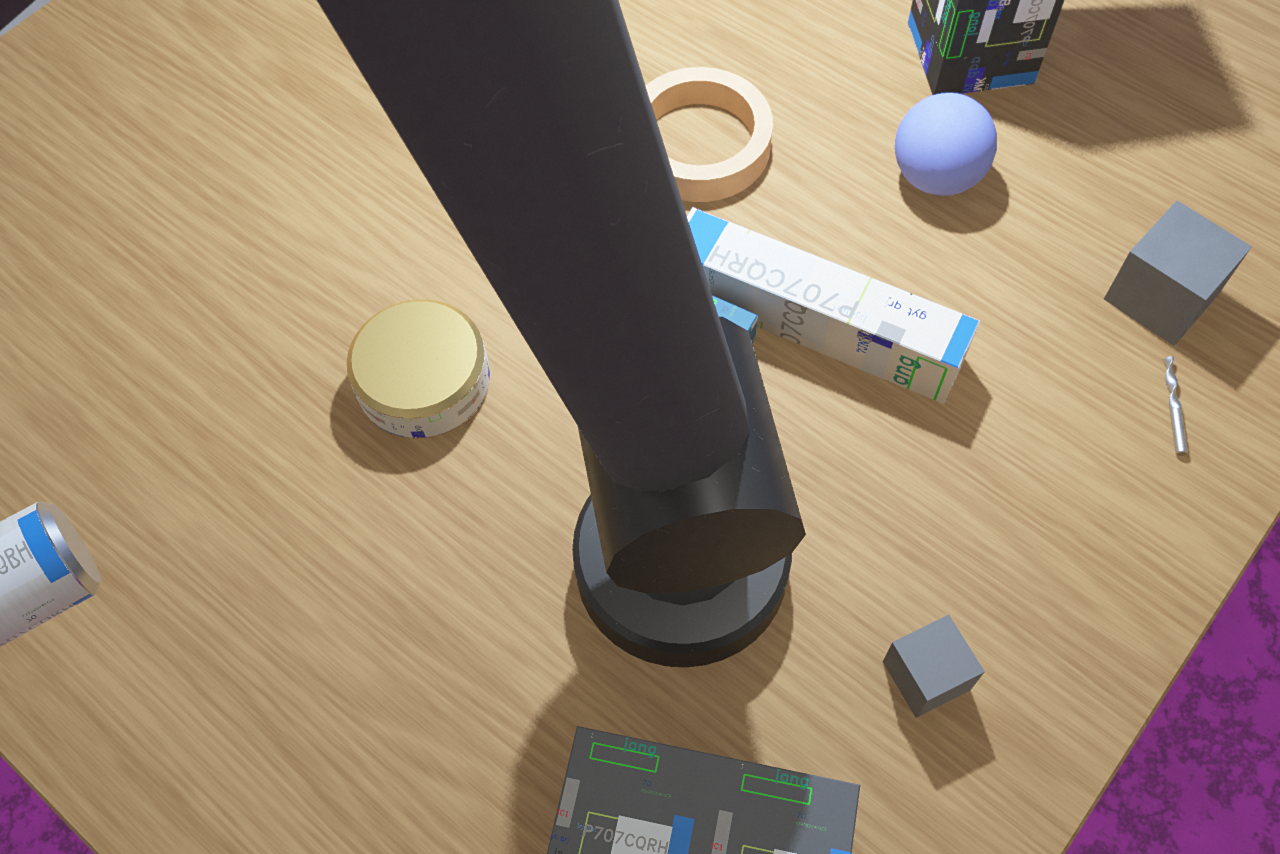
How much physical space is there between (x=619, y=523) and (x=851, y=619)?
0.215 m

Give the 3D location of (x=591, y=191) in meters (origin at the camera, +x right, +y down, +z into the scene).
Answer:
(-0.014, -0.068, 0.358)

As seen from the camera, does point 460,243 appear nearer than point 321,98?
Yes

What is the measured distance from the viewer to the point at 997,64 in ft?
2.860

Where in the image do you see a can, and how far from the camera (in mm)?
[418,368], 758 mm

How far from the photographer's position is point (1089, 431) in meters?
0.766

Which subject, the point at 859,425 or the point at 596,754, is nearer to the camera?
the point at 596,754

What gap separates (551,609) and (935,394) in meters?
0.271

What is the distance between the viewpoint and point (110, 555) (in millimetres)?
743

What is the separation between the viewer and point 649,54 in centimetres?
91.9

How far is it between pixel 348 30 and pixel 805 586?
49.1cm

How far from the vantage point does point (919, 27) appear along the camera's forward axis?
900 mm

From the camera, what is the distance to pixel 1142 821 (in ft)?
4.268

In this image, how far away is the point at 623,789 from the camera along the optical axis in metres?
0.590

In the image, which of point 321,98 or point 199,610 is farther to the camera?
point 321,98

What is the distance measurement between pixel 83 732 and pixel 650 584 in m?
0.343

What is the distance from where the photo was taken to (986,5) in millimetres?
820

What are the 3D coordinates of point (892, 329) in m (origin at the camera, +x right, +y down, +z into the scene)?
(0.152, -0.059, 0.750)
